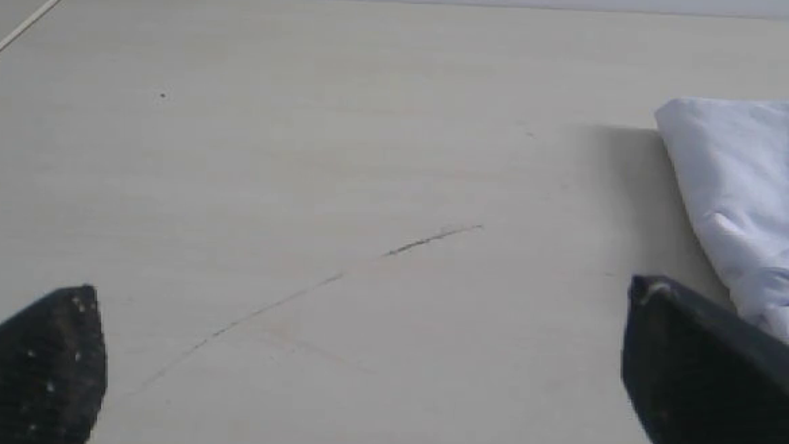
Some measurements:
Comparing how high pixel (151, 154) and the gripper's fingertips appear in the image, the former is higher.
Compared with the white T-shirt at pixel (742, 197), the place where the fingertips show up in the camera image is lower.
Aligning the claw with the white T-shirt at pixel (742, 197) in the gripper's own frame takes 0.216 m to the right and 0.084 m down.
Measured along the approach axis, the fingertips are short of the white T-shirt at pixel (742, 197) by 0.243 m.
